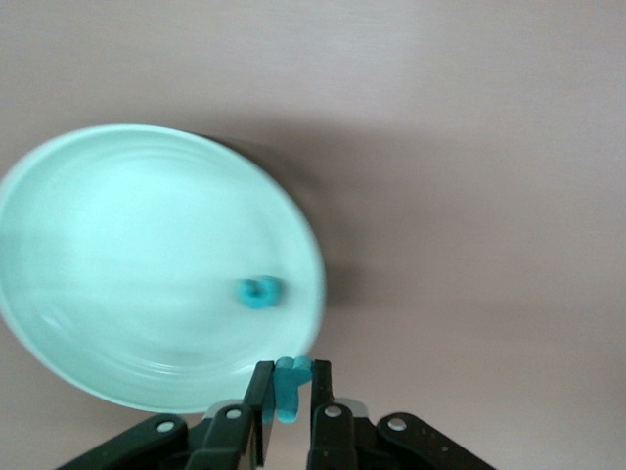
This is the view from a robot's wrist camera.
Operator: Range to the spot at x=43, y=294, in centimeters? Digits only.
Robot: 24.3
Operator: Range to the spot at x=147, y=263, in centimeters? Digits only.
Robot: 24.6
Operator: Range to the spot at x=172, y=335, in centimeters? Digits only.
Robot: 26.6
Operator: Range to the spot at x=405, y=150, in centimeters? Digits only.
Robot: 22.9
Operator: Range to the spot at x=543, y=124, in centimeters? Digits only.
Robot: 22.5
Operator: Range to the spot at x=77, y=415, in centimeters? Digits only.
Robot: 30.0
